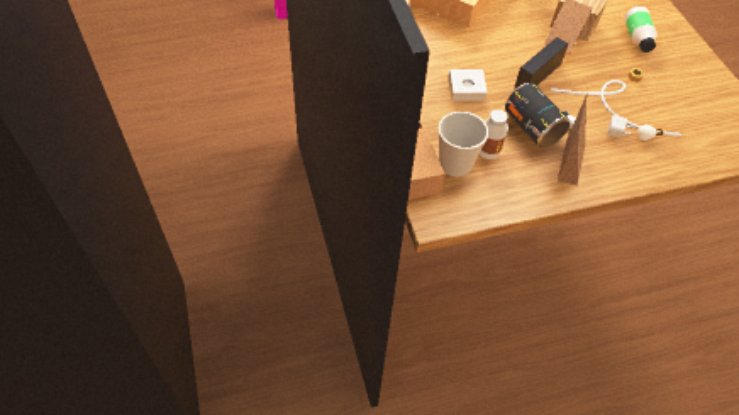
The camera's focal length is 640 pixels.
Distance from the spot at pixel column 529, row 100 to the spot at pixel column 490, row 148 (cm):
12.0
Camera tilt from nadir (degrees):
35
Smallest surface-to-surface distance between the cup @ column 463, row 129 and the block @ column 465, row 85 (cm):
12.8
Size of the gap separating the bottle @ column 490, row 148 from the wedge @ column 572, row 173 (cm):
11.2
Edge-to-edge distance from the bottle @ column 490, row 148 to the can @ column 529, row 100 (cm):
4.8
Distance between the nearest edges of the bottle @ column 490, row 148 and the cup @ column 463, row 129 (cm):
1.3
